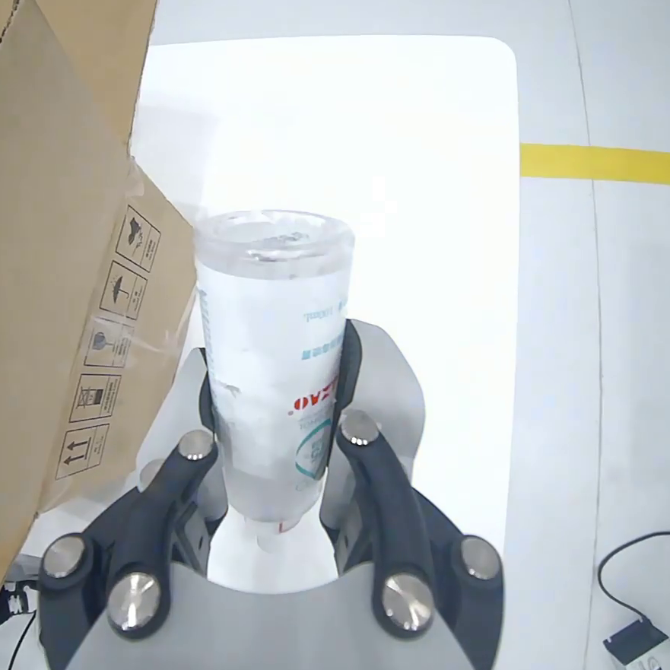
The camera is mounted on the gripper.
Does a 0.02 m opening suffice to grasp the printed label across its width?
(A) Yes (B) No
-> B
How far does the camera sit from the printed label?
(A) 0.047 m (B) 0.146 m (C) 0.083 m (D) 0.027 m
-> C
